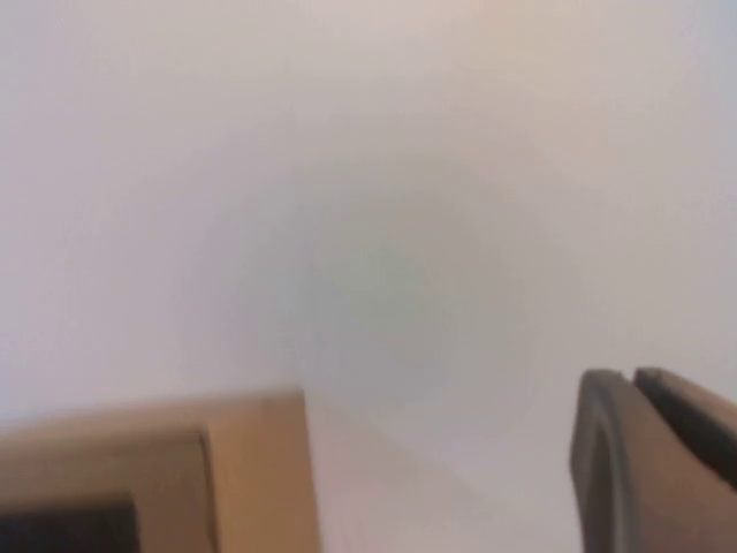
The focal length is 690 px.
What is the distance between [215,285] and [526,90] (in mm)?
395

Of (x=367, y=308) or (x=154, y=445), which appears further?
(x=367, y=308)

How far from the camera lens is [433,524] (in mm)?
740

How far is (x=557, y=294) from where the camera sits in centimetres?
74.5

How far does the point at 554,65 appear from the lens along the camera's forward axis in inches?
29.30

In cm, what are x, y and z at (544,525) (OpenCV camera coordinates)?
(19.2, 25.2, 73.0)

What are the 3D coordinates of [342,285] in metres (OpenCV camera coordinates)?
(-0.018, 0.001, 0.756)

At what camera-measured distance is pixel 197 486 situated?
0.448m

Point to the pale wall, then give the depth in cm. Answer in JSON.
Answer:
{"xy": [369, 173], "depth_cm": 75.6}

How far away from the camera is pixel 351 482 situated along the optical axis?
75.1 cm

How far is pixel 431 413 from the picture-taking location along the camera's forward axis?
0.750 meters

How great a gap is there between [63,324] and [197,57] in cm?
32.7

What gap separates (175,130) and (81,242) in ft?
0.530

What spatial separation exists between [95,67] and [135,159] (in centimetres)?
10.9

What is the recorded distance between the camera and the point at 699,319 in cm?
73.6

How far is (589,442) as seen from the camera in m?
0.109

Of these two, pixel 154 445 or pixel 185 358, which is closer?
pixel 154 445
